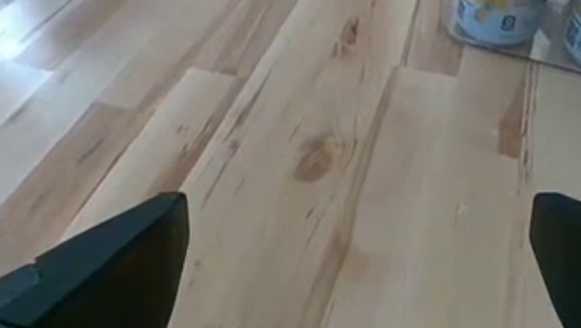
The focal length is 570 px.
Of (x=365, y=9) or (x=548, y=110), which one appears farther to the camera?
(x=365, y=9)

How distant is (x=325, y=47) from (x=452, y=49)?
0.089 metres

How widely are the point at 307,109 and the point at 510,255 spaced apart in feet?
0.482

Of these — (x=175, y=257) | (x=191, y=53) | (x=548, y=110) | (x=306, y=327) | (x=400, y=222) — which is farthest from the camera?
(x=191, y=53)

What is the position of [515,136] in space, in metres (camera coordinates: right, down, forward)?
(0.133, -0.016, 0.328)

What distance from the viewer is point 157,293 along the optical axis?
9.5 cm

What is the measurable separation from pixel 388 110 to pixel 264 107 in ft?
0.255

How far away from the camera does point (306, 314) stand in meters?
0.262

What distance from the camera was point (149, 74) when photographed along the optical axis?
38.5 cm

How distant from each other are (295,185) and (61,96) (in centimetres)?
17.3

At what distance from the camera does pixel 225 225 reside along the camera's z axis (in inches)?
11.70

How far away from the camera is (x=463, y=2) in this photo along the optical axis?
372 millimetres

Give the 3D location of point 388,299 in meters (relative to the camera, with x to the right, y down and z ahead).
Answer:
(0.045, 0.062, 0.265)

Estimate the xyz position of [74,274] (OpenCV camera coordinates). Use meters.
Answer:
(-0.027, 0.014, 0.073)

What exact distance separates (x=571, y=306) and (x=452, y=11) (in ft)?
1.077

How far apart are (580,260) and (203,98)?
299mm

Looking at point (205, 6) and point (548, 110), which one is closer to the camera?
point (548, 110)

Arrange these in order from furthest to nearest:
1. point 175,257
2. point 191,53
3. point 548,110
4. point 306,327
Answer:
1. point 191,53
2. point 548,110
3. point 306,327
4. point 175,257

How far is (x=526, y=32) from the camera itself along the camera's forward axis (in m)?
0.363

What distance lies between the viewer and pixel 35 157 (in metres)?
0.336

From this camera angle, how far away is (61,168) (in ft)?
1.081

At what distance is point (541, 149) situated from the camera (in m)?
0.321

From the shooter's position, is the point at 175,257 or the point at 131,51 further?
the point at 131,51
